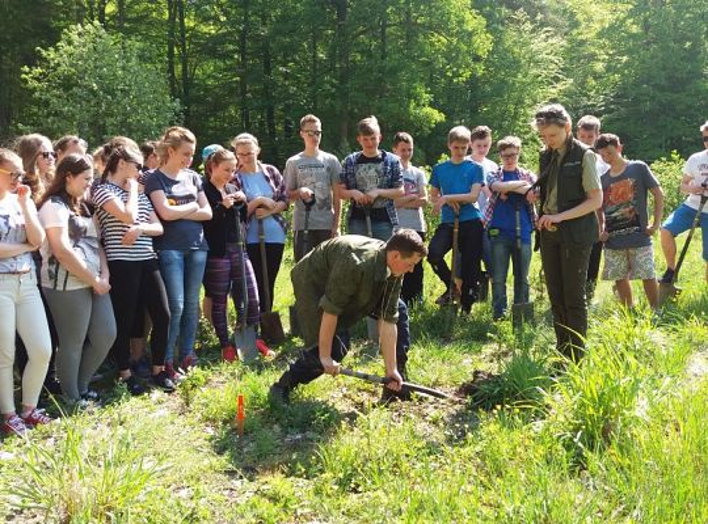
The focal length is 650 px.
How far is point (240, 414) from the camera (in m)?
4.270
